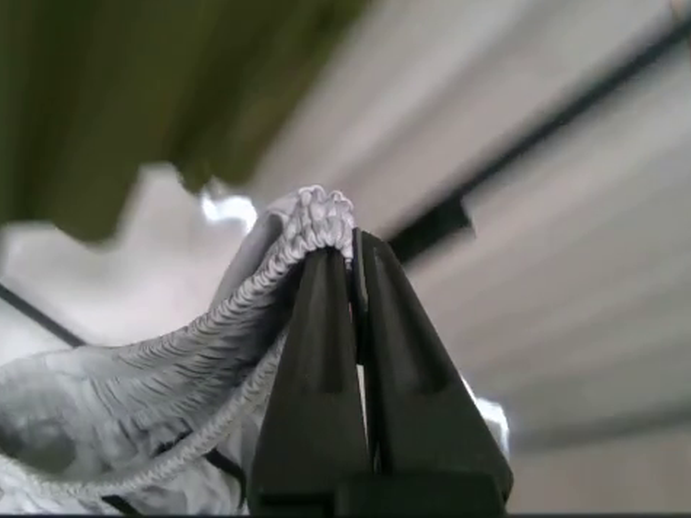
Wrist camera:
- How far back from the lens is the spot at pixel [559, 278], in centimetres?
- 112.4 cm
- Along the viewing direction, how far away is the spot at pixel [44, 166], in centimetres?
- 40.9 cm
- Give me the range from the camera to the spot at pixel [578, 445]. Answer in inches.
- 48.7 in
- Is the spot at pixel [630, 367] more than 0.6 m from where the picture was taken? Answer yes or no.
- yes
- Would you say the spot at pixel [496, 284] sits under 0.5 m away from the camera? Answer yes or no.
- no
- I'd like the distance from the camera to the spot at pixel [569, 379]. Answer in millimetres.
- 1321 mm
